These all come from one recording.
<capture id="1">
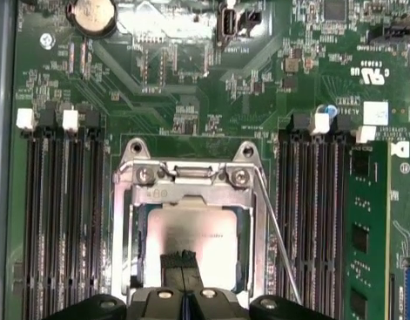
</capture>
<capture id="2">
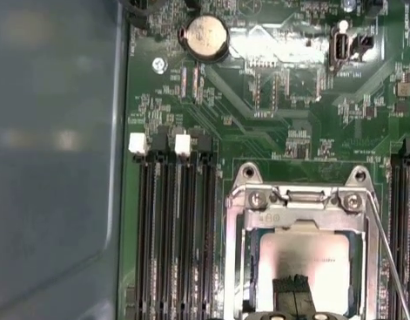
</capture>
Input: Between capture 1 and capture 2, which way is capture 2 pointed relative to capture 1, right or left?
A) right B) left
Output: B
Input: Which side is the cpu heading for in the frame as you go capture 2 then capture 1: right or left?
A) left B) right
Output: A
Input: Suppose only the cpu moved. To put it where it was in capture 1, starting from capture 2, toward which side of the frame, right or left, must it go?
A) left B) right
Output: A
